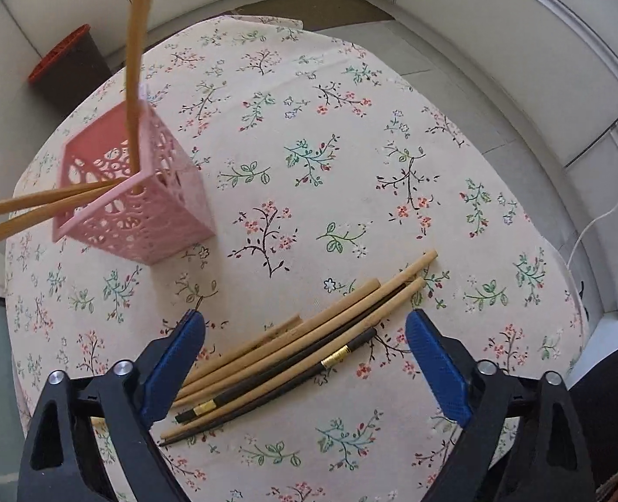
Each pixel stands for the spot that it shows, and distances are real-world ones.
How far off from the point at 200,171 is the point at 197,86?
12.4cm

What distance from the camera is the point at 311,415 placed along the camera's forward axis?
16.3 cm

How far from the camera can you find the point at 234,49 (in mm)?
260

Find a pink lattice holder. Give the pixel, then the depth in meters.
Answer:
(141,200), 0.119 meters

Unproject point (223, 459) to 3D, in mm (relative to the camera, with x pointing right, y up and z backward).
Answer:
(-65, -162, -153)

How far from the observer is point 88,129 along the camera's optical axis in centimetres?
11.7

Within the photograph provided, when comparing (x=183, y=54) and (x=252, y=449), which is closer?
(x=252, y=449)

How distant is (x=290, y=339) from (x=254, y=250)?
69 millimetres

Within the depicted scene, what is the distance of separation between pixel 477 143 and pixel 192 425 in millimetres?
723

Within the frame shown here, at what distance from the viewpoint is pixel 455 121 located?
53.5cm

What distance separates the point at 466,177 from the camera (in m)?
0.202

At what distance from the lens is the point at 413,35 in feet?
2.102

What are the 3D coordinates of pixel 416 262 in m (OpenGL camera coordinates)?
(0.076, -0.008, -0.182)

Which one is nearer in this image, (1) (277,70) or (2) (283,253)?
(2) (283,253)

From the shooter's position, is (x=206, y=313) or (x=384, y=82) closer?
(x=206, y=313)

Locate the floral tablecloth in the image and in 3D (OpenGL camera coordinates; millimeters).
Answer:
(329, 131), at (18, 105, -219)

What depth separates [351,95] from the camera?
230mm

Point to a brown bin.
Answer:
(67, 61)

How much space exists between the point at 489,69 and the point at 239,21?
2.049ft

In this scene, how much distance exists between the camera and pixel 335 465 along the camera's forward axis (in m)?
0.151
